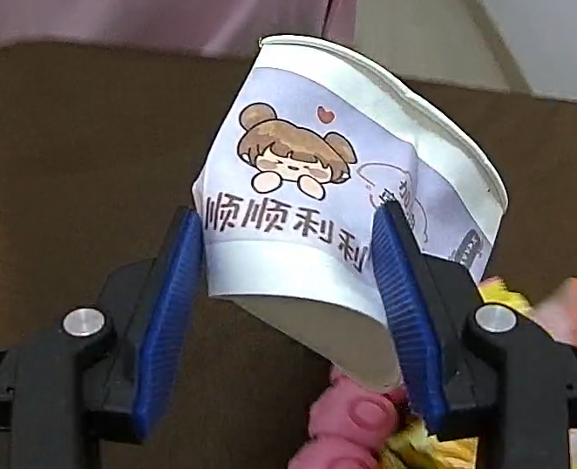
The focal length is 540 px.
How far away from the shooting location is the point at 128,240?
0.234 m

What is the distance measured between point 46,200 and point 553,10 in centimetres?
130.1

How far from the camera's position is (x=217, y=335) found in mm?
222

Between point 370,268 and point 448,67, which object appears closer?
point 370,268

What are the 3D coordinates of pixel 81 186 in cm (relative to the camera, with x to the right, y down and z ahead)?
(-9.8, -2.0, 24.1)

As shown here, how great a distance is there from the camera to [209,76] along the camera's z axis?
0.315 meters

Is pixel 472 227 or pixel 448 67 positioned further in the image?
pixel 448 67

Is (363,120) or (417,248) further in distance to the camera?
(363,120)

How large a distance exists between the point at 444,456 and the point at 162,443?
9.9cm

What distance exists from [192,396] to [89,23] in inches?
12.60

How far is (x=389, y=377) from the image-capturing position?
0.139 metres

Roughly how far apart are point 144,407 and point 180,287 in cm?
3.2

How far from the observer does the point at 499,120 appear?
393 millimetres

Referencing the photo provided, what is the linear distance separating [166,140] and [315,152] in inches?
6.16

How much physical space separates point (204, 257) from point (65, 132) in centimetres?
17.2

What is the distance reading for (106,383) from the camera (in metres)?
0.075

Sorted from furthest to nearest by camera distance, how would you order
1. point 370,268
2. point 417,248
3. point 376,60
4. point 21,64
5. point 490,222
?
point 376,60 > point 21,64 > point 490,222 > point 370,268 > point 417,248

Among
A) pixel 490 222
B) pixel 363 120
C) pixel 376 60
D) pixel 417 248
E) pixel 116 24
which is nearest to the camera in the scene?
pixel 417 248

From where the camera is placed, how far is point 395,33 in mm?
1330

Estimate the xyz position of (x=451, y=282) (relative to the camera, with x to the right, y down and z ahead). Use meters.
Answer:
(0.029, 0.010, 0.095)

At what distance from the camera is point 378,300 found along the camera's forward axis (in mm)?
125

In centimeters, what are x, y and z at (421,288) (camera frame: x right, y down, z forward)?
(2.3, 1.0, 9.3)

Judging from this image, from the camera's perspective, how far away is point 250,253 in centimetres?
12.0
